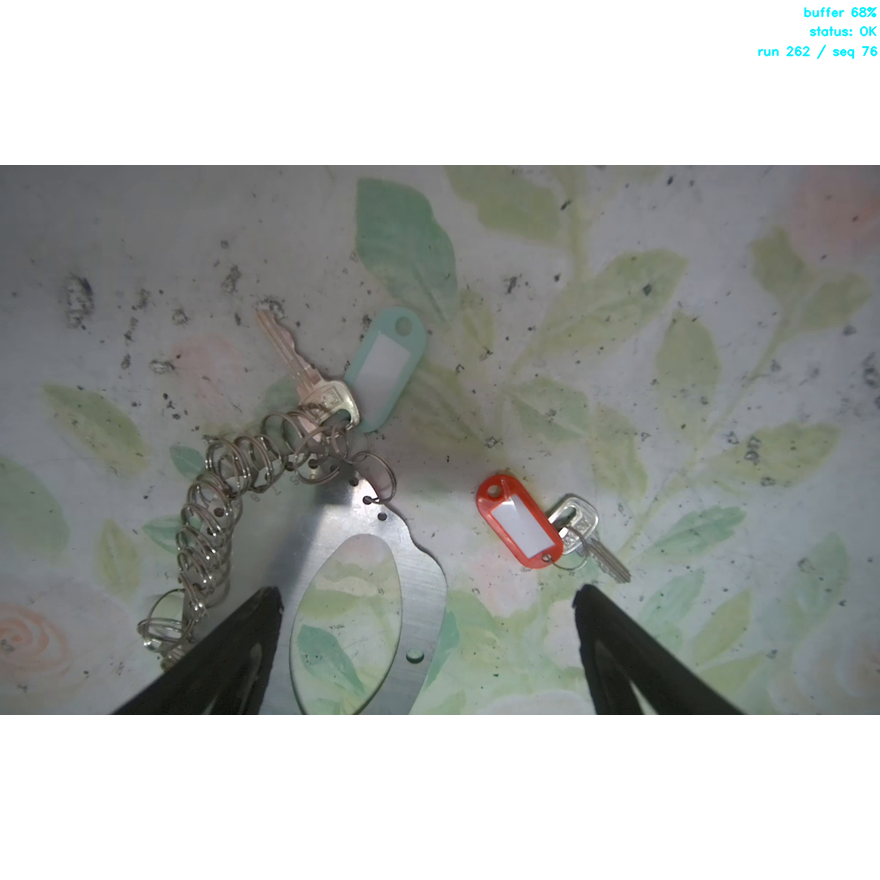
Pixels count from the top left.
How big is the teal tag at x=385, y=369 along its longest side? 4.1 cm.
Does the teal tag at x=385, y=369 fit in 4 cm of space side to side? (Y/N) Y.
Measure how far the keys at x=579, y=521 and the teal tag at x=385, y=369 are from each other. 10.7 cm.
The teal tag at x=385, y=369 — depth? 12.2 cm.
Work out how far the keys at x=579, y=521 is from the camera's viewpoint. 14.1 cm.
